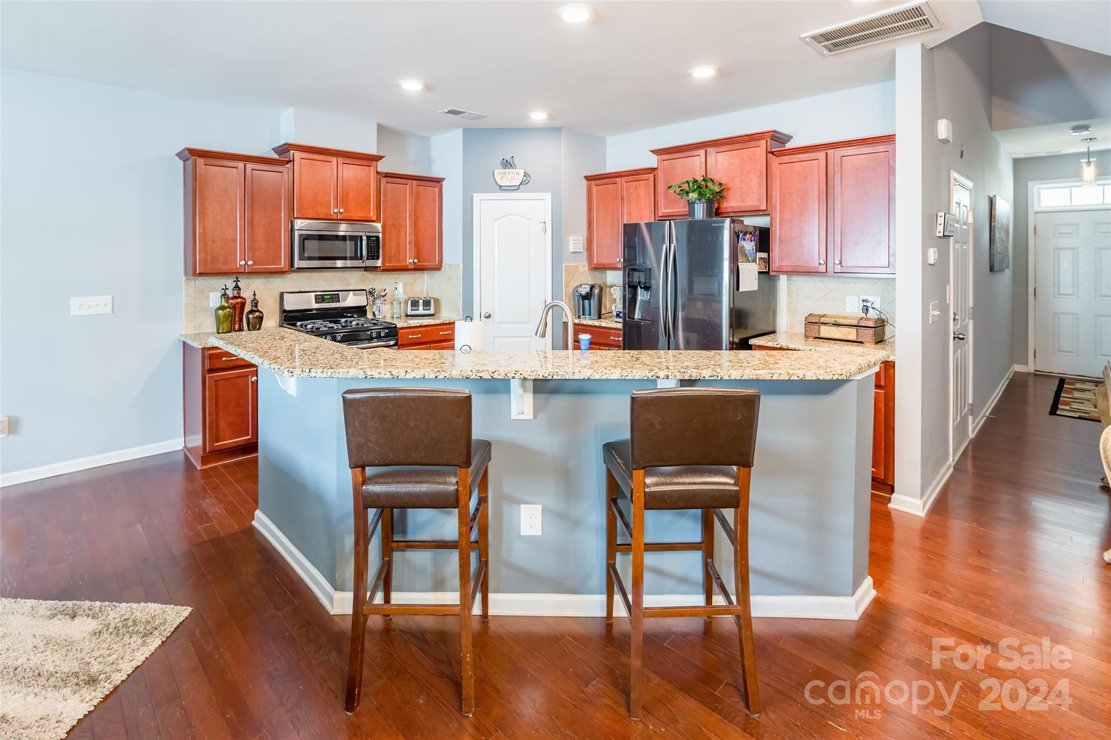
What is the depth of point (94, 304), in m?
3.494
